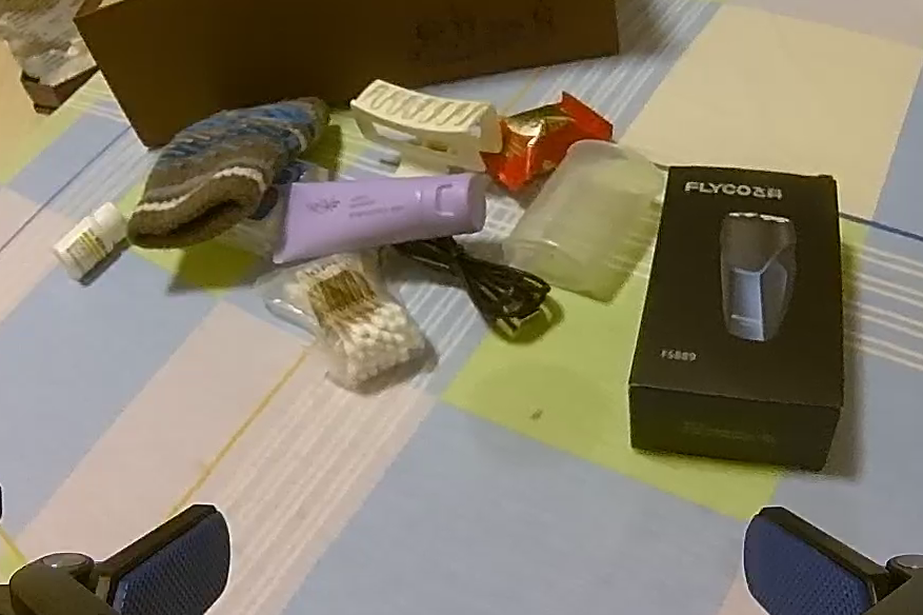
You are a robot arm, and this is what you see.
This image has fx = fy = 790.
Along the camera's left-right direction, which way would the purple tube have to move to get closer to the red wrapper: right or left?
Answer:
right
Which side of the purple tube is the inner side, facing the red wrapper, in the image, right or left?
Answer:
right
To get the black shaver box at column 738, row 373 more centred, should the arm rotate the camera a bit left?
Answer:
no
